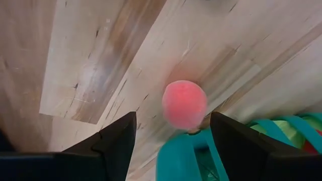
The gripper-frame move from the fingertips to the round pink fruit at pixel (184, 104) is 0.4 cm right, 1.4 cm up and 0.4 cm back.
